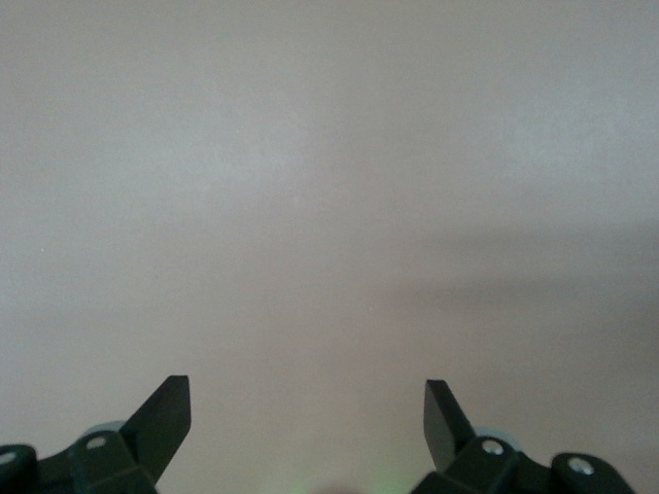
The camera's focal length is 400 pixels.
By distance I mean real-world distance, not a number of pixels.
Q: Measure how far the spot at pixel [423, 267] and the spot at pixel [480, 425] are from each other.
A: Looks like 290 mm.
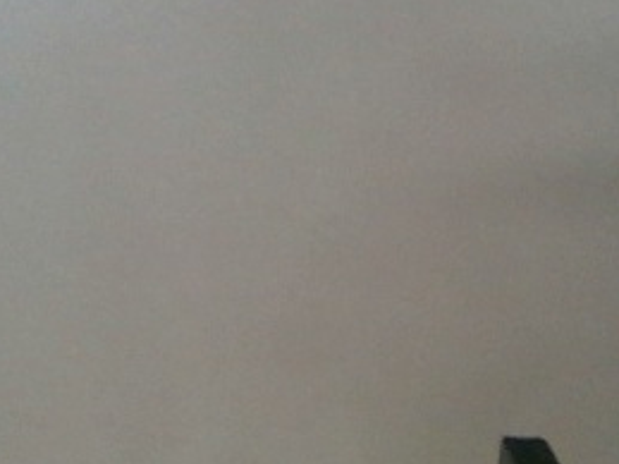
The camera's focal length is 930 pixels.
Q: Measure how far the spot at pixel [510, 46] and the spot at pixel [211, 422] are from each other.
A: Looks like 364 mm.
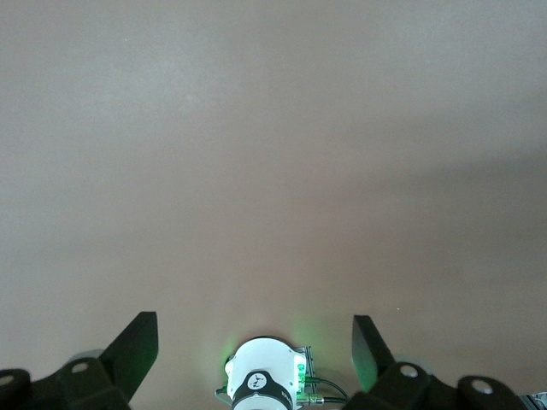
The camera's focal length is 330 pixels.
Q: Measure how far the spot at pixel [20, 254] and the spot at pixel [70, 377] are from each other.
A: Looks like 765 mm.
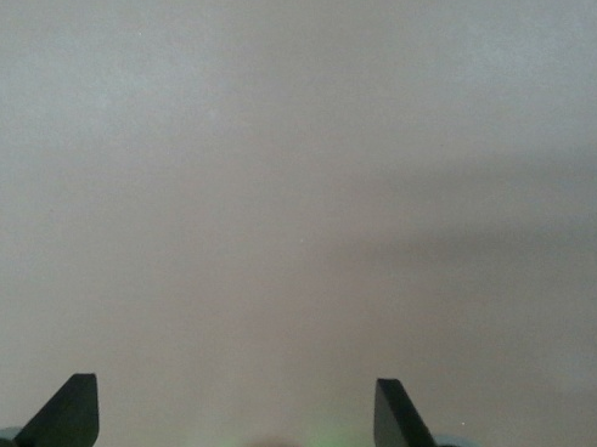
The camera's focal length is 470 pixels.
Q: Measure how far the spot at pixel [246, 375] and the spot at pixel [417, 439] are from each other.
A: Looks like 629 mm.
